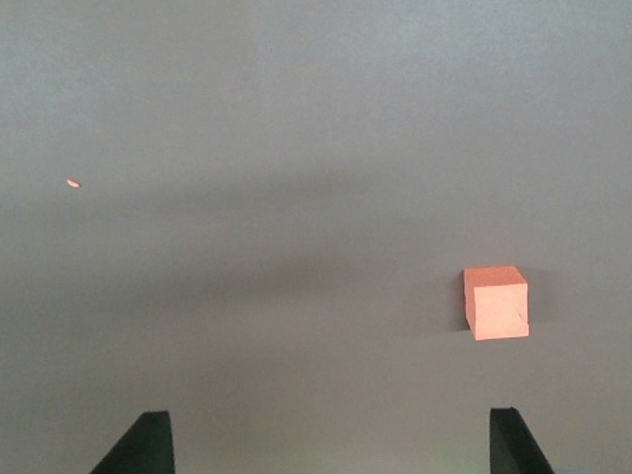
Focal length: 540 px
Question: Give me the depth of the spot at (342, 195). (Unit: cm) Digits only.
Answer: 62

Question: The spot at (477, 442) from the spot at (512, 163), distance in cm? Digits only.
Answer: 36

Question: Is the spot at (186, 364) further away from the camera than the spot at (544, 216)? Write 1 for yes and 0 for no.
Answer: 1

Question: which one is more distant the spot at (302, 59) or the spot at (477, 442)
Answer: spot at (477, 442)

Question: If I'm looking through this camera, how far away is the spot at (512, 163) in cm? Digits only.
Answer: 58

